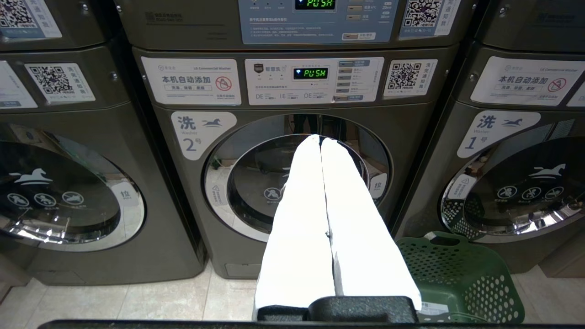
When pixel (117, 59) and pixel (224, 149) are compared by distance to the camera, the closer is pixel (117, 59).
Pixel (265, 49) lies at roughly 572 mm from the camera.
The actual distance between pixel (224, 149) and pixel (192, 46) is close to 263 mm.
The distance separating pixel (117, 59) and pixel (265, 49) is roughly 316 mm.
Pixel (192, 46) is at a depth of 564 mm.
